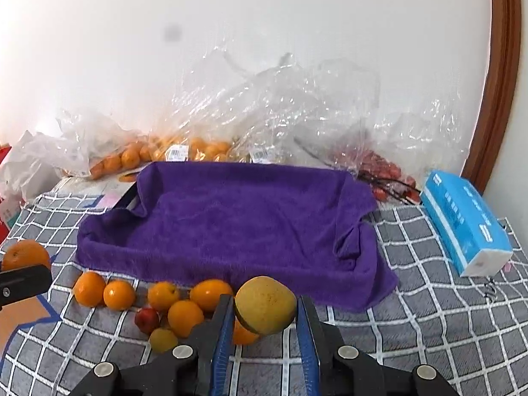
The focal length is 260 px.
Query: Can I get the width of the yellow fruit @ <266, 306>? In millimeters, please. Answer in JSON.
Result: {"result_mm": 27}
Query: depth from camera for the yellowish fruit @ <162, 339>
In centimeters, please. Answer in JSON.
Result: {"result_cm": 21}
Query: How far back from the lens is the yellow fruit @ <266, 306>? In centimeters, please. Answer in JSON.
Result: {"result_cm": 11}
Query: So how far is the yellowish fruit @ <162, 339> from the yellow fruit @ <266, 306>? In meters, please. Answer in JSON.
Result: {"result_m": 0.15}
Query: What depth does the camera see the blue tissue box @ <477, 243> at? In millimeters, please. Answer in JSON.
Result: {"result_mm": 232}
